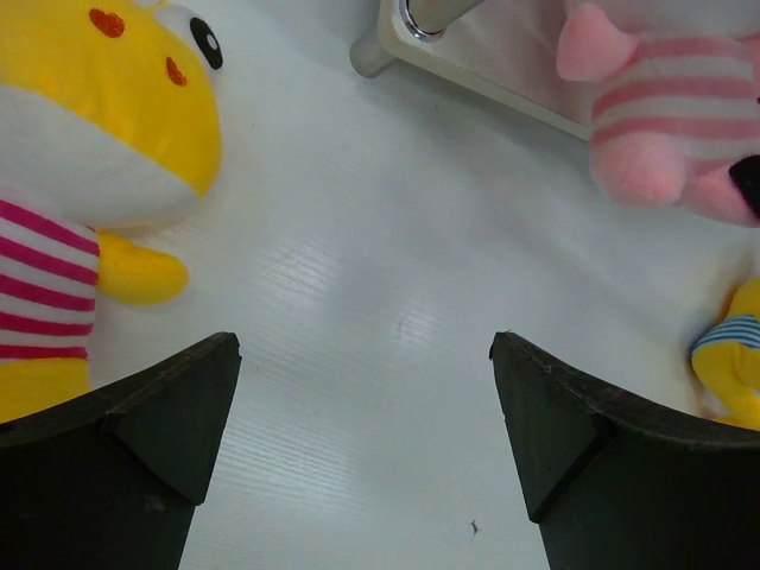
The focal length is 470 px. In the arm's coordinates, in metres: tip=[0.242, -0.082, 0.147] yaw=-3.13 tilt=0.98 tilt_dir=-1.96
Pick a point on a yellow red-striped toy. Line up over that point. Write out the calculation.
Yellow red-striped toy: pixel (83, 178)
Where the gripper would land: (251, 315)
Offset right in the picture ≈ -0.079 m
Offset up in the picture ≈ 0.058 m
Picture right, in the arm's axes = (cos(yaw), sin(yaw)) = (cos(-3.13), sin(-3.13)) = (-1.000, -0.012)
Picture up, in the arm's axes = (-sin(yaw), cos(yaw)) = (0.012, -1.000)
Move = offset right × picture right + offset up × picture up = -0.079 × (-1.000, -0.012) + 0.058 × (0.012, -1.000) = (0.080, -0.057) m
Target = tip + move = (0.242, -0.082) + (0.080, -0.057) = (0.322, -0.139) m
Length of the move = √(0.080² + (-0.057)²) = 0.098 m
Lined up already (within 0.02 m)? 0.098 ≥ 0.02, so no
